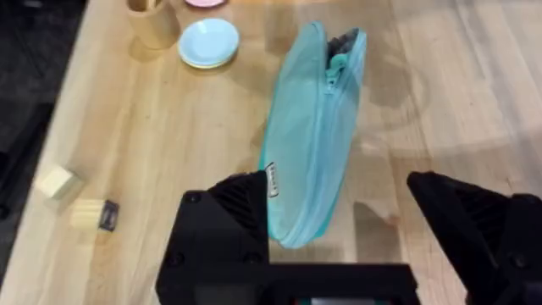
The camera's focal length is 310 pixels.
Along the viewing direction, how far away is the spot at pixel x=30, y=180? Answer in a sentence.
The z-distance from the camera to the spot at pixel x=30, y=180 is 129.1 centimeters.

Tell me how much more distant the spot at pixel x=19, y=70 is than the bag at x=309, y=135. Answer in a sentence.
In this image, the spot at pixel x=19, y=70 is behind the bag at x=309, y=135 by roughly 126.9 centimeters.

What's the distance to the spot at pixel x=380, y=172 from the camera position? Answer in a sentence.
Along the camera's viewing axis, the spot at pixel x=380, y=172 is 33.9 centimeters out.

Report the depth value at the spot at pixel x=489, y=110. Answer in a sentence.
The camera's distance to the spot at pixel x=489, y=110 comes out to 36.4 centimeters.

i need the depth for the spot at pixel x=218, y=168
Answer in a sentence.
The photo places the spot at pixel x=218, y=168 at a depth of 35.0 centimeters.

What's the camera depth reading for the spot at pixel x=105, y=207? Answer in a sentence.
The spot at pixel x=105, y=207 is at a depth of 31.1 centimeters.

